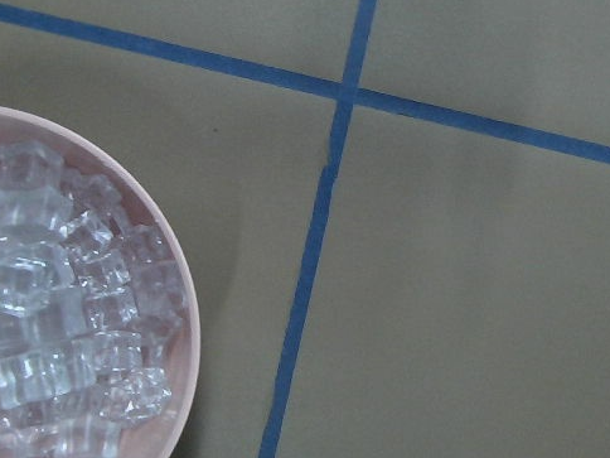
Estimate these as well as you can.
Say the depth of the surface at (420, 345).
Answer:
about 36.2 centimeters
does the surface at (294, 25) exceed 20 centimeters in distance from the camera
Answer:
yes
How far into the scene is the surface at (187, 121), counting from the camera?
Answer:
about 35.8 centimeters
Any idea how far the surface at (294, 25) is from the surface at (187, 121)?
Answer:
about 8.8 centimeters
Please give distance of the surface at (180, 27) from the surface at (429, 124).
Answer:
about 16.3 centimeters
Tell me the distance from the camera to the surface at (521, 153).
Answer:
about 36.1 centimeters
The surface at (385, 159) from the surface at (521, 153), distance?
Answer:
about 8.6 centimeters
